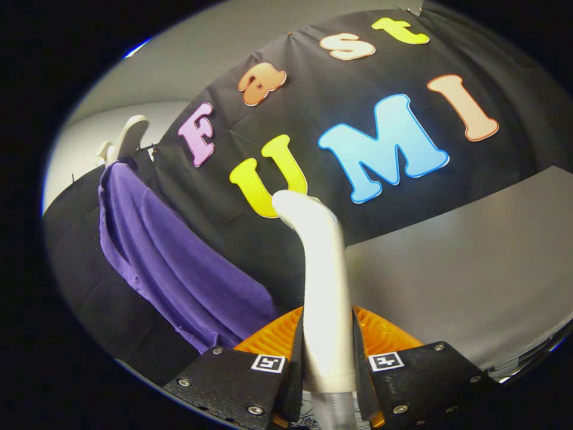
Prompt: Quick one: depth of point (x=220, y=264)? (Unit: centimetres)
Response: Approx. 25.9 cm.

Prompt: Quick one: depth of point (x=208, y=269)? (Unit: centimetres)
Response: Approx. 24.9 cm.

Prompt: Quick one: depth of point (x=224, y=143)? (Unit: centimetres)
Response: Approx. 78.2 cm.

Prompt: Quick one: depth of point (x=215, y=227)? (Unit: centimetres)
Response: Approx. 94.9 cm.

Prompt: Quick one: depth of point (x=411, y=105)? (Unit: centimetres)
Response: Approx. 41.1 cm.

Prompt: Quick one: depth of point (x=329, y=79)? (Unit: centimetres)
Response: Approx. 50.1 cm.

